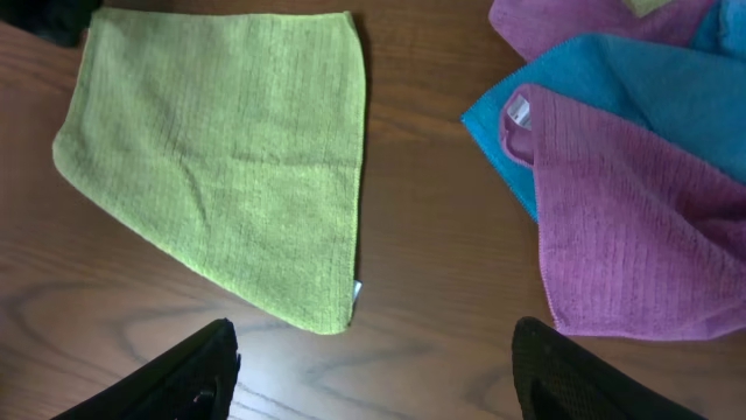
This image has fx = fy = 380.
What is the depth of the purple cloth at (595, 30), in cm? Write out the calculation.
Actual span ≈ 16.0 cm
Edges: (497, 30), (695, 30)
Span in pixels = 695 - 497 = 198 px
Distance = focal length * actual span / span in pixels = 380 * 16.0 / 198 = 30.7 cm
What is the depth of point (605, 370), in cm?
6.7
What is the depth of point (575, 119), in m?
0.301
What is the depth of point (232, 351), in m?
0.095
